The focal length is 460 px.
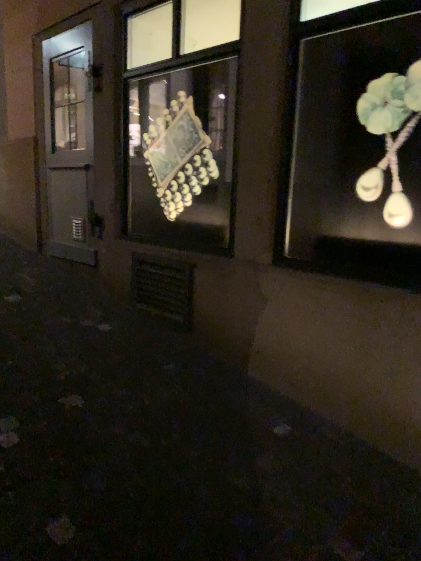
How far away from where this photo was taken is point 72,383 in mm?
2393

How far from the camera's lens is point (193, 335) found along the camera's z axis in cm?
301

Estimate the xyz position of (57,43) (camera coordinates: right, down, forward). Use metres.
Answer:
(-1.33, -2.02, 4.05)

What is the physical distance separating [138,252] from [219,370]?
44.4 inches

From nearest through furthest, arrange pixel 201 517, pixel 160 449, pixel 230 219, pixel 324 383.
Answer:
pixel 201 517, pixel 160 449, pixel 324 383, pixel 230 219

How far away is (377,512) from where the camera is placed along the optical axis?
1.72 meters

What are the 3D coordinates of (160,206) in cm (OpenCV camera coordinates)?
(-35, -48, 324)

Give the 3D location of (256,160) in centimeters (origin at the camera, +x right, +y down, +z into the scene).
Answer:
(26, -62, 253)

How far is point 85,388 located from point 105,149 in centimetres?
207

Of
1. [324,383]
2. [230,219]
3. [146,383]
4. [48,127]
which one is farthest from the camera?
[48,127]

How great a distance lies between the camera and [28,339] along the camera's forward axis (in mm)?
2822

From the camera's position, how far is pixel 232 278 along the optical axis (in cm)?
272

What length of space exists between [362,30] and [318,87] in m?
0.31

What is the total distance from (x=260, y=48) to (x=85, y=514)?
7.54 feet

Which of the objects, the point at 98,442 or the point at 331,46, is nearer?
the point at 98,442

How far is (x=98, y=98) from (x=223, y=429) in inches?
111

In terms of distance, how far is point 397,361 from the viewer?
2010mm

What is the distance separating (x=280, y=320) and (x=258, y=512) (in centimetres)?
103

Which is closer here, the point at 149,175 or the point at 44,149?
the point at 149,175

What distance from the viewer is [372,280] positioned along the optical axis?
7.00 ft

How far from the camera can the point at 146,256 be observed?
3.28 metres

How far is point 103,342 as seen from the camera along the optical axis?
292 cm
